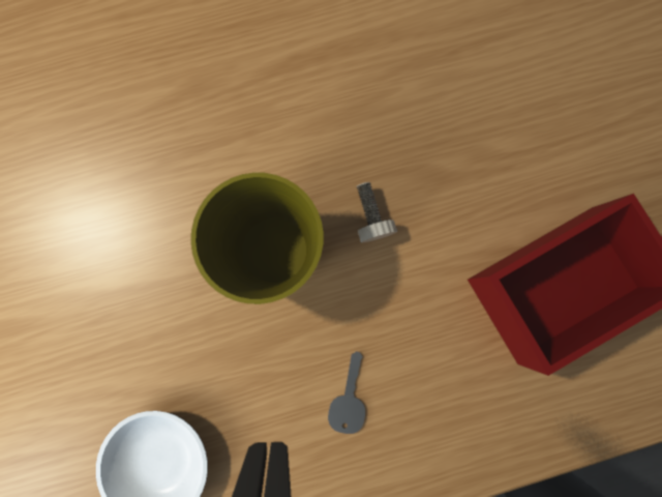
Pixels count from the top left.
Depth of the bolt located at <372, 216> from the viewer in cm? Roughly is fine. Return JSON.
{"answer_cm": 36}
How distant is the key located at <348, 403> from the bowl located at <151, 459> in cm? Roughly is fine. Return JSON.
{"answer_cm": 15}
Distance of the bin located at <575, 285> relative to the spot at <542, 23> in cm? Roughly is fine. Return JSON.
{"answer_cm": 22}
